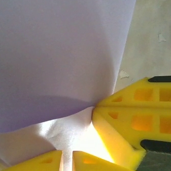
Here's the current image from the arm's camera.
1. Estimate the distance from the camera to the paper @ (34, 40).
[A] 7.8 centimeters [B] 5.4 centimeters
A
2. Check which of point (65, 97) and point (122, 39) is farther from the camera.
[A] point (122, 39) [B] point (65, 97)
A
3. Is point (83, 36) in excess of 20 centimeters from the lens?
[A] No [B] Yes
A
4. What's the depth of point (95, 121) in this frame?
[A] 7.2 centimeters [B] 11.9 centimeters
B
